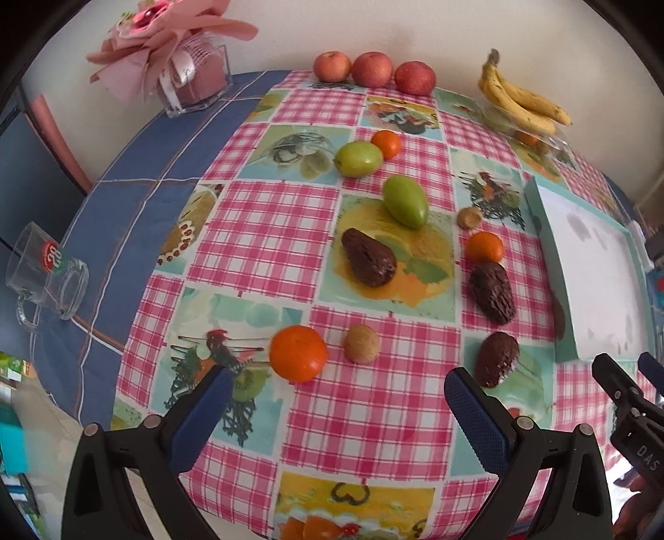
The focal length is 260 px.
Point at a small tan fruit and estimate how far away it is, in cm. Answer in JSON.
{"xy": [362, 343], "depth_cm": 16.3}
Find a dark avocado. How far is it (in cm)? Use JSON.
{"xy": [496, 364], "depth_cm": 15.4}
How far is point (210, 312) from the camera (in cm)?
19.2
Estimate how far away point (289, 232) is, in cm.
22.1
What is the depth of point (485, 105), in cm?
27.6
